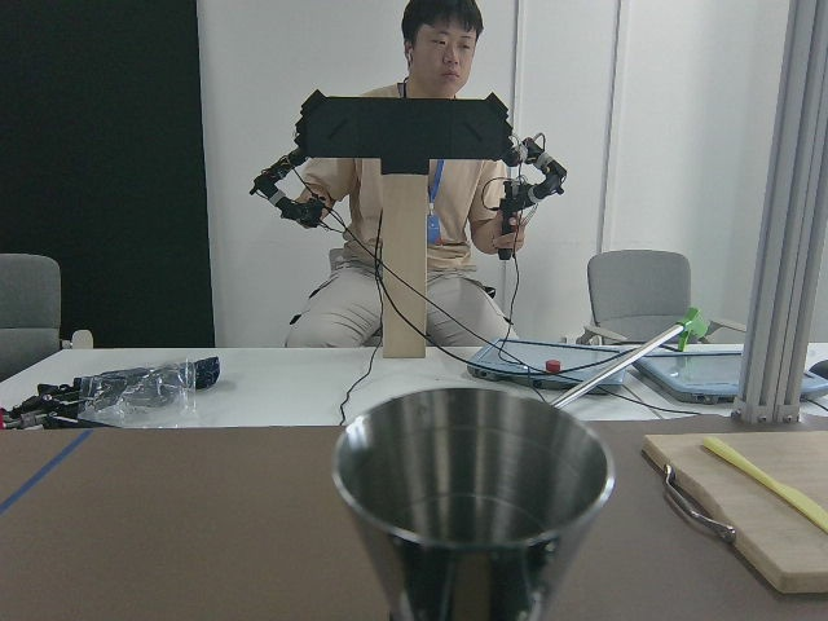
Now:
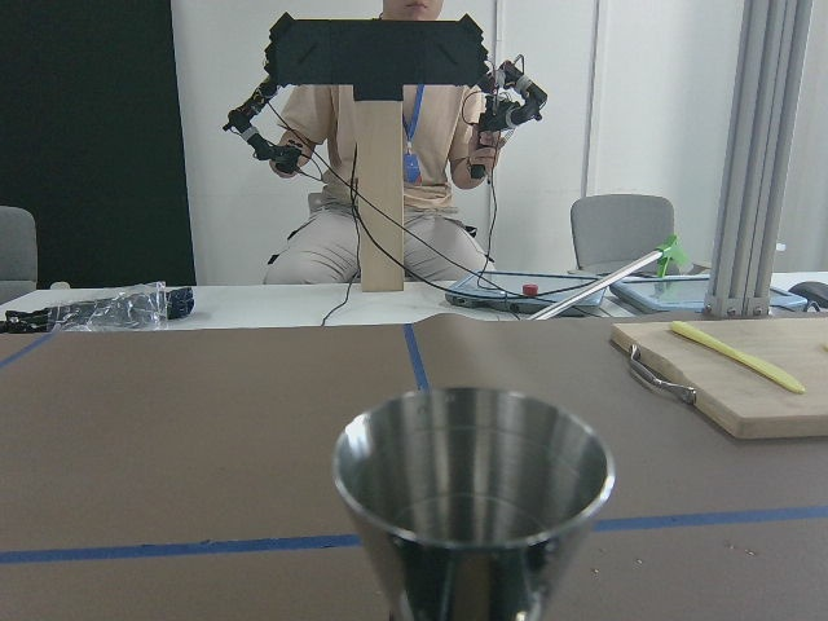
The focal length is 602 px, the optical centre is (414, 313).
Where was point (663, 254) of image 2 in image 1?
[684, 328]
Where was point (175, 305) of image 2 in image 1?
[202, 376]
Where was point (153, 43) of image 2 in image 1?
[181, 96]
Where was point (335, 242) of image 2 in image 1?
[357, 303]
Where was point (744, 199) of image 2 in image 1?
[774, 310]
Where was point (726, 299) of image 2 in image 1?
[756, 406]
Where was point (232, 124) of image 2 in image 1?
[257, 188]
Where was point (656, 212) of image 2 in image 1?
[672, 268]
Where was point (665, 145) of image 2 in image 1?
[681, 199]
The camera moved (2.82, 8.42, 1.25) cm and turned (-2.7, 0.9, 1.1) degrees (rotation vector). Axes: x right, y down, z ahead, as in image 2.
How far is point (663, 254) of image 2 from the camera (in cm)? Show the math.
Same point in image 1: (684, 328)
Lens distortion: small
Corrected for the turn = (684, 328) rotated by (2.7, -0.9, -1.1) degrees = (673, 295)
Parallax in y = 295 - 254 = 41 px
Pixels from centre = 295 - 313 = -18 px
Depth = (focal length * move down - pixels from centre * move ahead) / parallax = (602 * 8.42 - (-18) * 1.25) / 41 = (5068.84 - (-22.5)) / 41 = 5091.34 / 41 = 124.2 cm
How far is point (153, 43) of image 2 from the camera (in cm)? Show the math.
Same point in image 1: (181, 96)
Lens distortion: small
Corrected for the turn = (181, 96) rotated by (2.7, -0.9, -1.1) degrees = (161, 67)
Parallax in y = 67 - 43 = 24 px
Pixels from centre = 67 - 313 = -246 px
Depth = (focal length * move down - pixels from centre * move ahead) / parallax = (602 * 8.42 - (-246) * 1.25) / 24 = (5068.84 - (-307.5)) / 24 = 5376.34 / 24 = 224.0 cm
